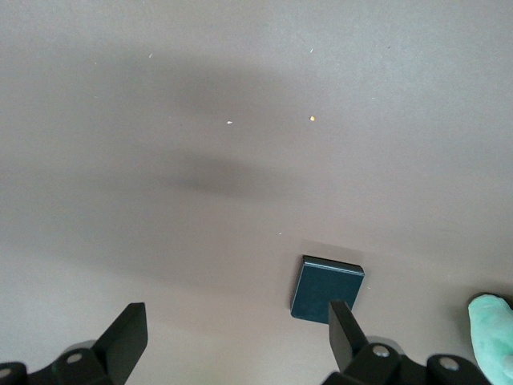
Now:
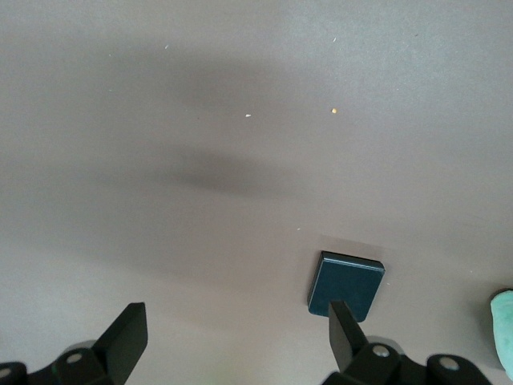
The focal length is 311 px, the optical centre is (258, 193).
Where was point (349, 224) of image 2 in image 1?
[329, 229]
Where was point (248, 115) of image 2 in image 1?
[229, 122]
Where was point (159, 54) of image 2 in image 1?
[144, 62]
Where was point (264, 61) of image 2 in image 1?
[245, 70]
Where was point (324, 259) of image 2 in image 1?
[305, 263]
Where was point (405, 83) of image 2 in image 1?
[379, 92]
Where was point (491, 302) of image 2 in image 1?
[469, 306]
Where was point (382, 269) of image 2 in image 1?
[362, 274]
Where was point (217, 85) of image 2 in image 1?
[199, 93]
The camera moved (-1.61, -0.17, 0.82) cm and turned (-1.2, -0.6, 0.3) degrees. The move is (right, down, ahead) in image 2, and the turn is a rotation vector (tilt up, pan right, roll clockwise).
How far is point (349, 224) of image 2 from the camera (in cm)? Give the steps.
Same point in image 1: (329, 229)
Lens distortion: small
Corrected for the turn = (329, 229) rotated by (1.2, 0.6, -0.3) degrees = (332, 222)
Shift in x = 332 - 349 = -17 px
Pixels from centre = 332 - 258 = 74 px
Depth = (focal length · move right - pixels from centre · move ahead) / shift = (311 · (-1.61) - 74 · 0.82) / (-17) = (-500.71 - 60.68) / (-17) = -561.39 / (-17) = 33.0 cm
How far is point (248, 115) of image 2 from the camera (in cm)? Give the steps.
Same point in image 1: (229, 122)
Lens distortion: small
Corrected for the turn = (229, 122) rotated by (1.2, 0.6, -0.3) degrees = (232, 115)
Shift in x = 232 - 248 = -16 px
Pixels from centre = 232 - 258 = -26 px
Depth = (focal length · move right - pixels from centre · move ahead) / shift = (311 · (-1.61) - (-26) · 0.82) / (-16) = (-500.71 - (-21.32)) / (-16) = -479.39 / (-16) = 30.0 cm
